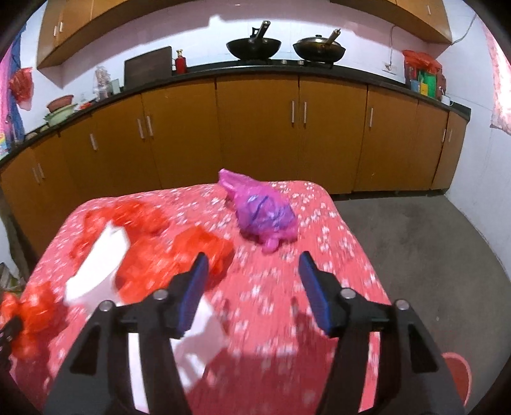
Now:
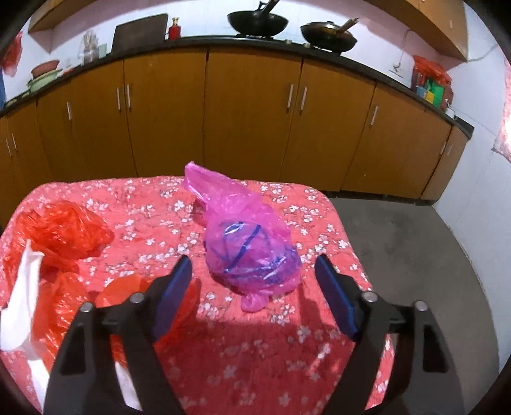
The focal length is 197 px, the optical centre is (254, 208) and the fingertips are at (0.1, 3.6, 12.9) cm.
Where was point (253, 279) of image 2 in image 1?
[267, 225]
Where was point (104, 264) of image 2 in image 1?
[164, 240]
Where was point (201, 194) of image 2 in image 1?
[232, 187]
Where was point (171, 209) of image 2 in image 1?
[210, 203]
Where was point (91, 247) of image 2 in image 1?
[155, 229]
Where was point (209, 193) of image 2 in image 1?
[237, 186]
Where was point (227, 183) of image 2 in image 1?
[247, 180]
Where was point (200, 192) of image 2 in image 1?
[231, 185]
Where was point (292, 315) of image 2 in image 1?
[296, 256]
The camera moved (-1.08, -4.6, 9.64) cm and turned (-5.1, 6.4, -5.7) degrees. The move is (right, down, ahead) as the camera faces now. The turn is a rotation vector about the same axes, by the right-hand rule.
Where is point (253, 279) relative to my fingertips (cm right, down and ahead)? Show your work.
Match in image 1: (267, 225)
Lens distortion: small
Corrected for the turn = (267, 225) rotated by (5.1, -6.4, 5.7) degrees = (244, 208)
Disparity in y = 208 - 279 = -71 px
Pixels from centre = 208 - 208 = 0 px
Depth = (focal length * move down - pixels from centre * move ahead) / disparity = (197 * (-4.6) - 0 * 9.64) / (-71) = (-906.2 - 0) / (-71) = -906.2 / (-71) = 12.8 cm
Right of the camera ≈ -0.1 cm
Down from the camera ≈ 4.8 cm
From the fingertips = (right, down, depth) - fingertips = (-0.1, 4.8, 12.8) - (0.1, 3.6, 12.9) = (-0.2, 1.2, -0.1) cm
Would the fingertips close on that exact spot? maybe
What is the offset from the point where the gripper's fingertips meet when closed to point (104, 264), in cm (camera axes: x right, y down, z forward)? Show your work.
Match in image 1: (164, 240)
Lens distortion: too large to triangulate
Estimated depth ≈ 14.2 cm
Right of the camera ≈ -14.4 cm
Down from the camera ≈ 5.3 cm
From the fingertips = (right, down, depth) - fingertips = (-14.4, 5.3, 14.2) - (0.1, 3.6, 12.9) = (-14.5, 1.7, 1.3) cm
Would the fingertips close on that exact spot? no
